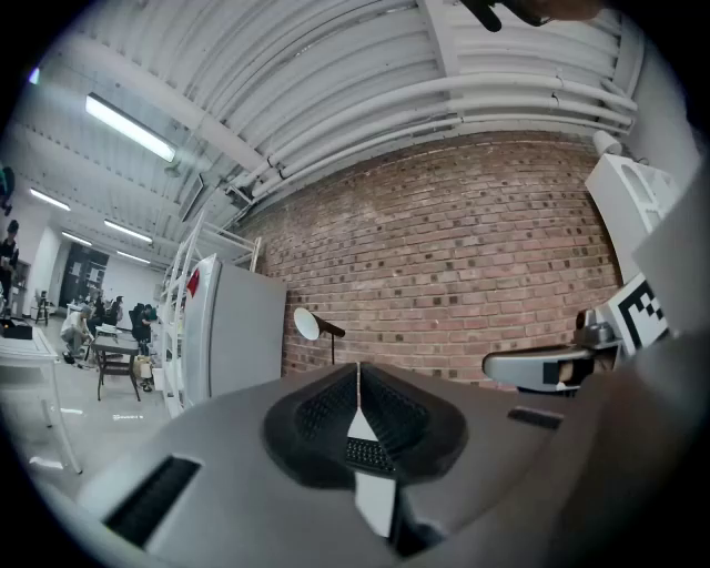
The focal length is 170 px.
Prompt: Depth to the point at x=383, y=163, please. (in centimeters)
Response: The depth is 115.3 cm.

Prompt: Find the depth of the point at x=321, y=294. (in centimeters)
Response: Maybe 110.7 cm.

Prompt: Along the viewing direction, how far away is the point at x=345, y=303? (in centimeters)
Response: Roughly 101.2 cm.

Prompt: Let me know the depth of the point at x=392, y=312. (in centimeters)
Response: 87.3 cm.

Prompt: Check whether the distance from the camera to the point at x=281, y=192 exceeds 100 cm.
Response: Yes

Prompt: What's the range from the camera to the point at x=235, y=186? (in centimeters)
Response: 145.1 cm.

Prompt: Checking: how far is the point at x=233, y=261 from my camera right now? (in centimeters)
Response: Around 161.8 cm.

